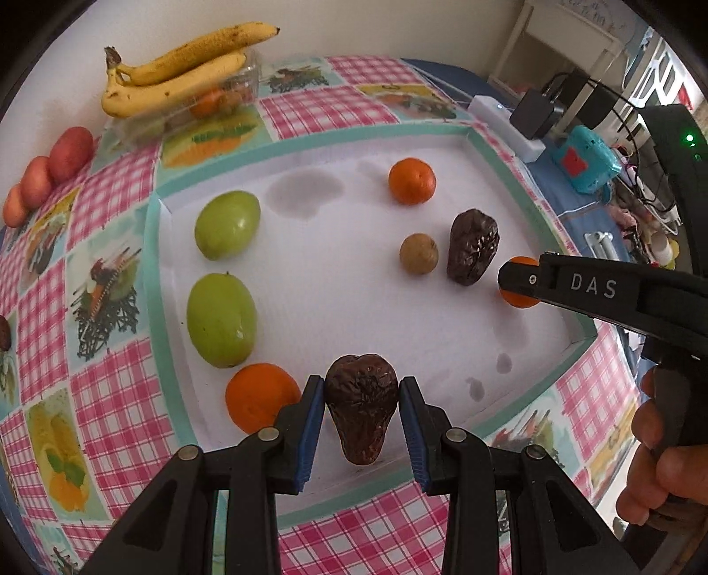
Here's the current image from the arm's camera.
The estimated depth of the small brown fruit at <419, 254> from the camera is 0.155 m.
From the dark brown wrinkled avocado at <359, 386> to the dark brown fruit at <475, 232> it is 0.121 m.
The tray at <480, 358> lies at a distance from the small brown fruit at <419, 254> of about 0.079 m.
